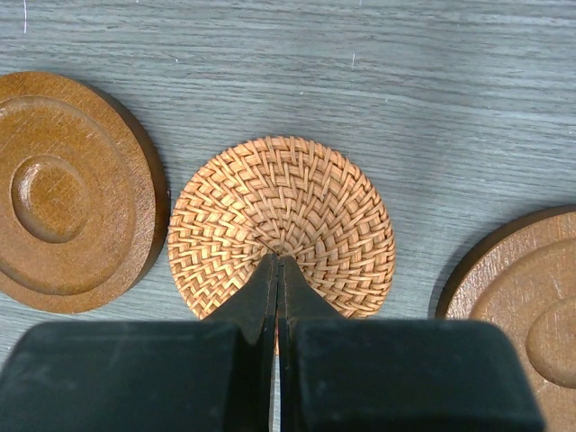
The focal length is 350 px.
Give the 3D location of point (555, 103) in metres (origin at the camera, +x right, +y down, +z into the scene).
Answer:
(0.102, -0.044, 0.131)

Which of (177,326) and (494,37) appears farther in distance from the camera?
(494,37)

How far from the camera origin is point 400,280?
5.99 inches

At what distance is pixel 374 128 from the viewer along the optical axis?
0.14 meters

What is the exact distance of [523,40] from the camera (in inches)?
5.05

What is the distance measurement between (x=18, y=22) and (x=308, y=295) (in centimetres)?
17.3

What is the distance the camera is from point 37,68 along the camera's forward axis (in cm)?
15.7

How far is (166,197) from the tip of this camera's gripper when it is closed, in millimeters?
57

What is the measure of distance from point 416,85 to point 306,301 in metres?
0.10

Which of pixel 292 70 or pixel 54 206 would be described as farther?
pixel 54 206

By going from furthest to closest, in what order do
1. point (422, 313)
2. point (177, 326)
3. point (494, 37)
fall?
point (422, 313) > point (494, 37) > point (177, 326)

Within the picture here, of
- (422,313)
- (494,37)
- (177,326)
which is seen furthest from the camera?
(422,313)

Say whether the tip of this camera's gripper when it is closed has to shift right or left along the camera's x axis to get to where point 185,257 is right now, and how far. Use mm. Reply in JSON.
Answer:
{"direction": "left", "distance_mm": 41}

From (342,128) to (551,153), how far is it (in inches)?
3.16

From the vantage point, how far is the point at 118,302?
17.5 centimetres

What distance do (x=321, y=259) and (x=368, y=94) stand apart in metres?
0.07

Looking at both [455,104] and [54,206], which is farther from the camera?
[54,206]

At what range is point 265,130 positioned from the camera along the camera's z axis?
0.15 meters

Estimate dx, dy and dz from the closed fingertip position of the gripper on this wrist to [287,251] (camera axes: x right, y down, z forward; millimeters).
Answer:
(4, -4, 1)

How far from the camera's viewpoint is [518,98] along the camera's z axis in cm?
13.2

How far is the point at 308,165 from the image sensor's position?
0.467 ft

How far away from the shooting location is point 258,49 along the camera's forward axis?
14.2cm

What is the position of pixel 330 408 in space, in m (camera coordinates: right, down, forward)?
(0.004, 0.016, 0.030)

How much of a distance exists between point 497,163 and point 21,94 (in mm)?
198

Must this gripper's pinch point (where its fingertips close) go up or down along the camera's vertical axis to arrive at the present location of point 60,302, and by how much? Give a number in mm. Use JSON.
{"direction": "down", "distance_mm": 22}

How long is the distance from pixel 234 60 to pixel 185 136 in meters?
0.04

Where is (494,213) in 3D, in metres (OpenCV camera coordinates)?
(0.085, -0.003, 0.141)
